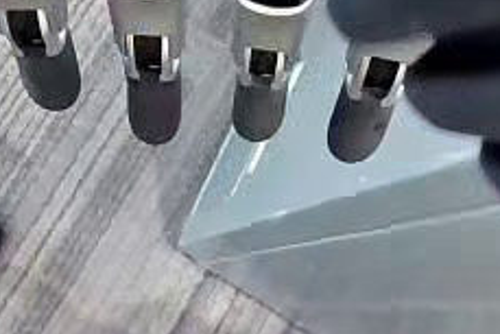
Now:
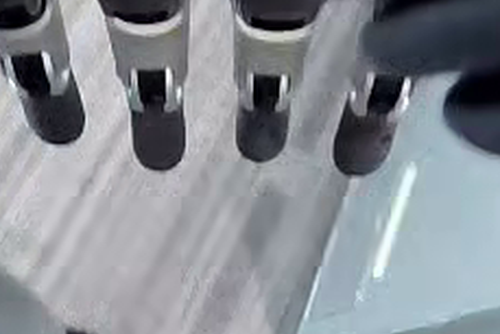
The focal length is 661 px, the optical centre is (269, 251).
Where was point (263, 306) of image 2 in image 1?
[158, 195]
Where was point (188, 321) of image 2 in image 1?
[78, 202]
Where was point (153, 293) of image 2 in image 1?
[44, 169]
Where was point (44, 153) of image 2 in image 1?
out of view
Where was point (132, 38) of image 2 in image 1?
moved
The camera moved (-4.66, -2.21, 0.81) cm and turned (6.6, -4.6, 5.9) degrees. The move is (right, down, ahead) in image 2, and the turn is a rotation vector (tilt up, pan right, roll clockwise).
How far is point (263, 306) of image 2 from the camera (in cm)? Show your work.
In image 1: (158, 195)
Lens distortion: small
Without the rotation = (158, 195) rotated by (-6.6, 4.6, -5.9) degrees = (211, 280)
Shift in x = 211 - 263 = -52 px
Pixels from centre = 211 - 269 = -58 px
Depth = (focal length · move right - pixels from centre · move ahead) / shift = (661 · (-4.66) - (-58) · 0.81) / (-52) = (-3080.26 - (-46.98)) / (-52) = -3033.28 / (-52) = 58.3 cm
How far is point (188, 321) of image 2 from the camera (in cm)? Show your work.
In image 1: (78, 202)
Lens distortion: small
Without the rotation = (78, 202) rotated by (-6.6, 4.6, -5.9) degrees = (134, 295)
Shift in x = 134 - 188 = -54 px
Pixels from centre = 134 - 269 = -135 px
Depth = (focal length · move right - pixels from centre · move ahead) / shift = (661 · (-4.66) - (-135) · 0.81) / (-54) = (-3080.26 - (-109.35)) / (-54) = -2970.91 / (-54) = 55.0 cm
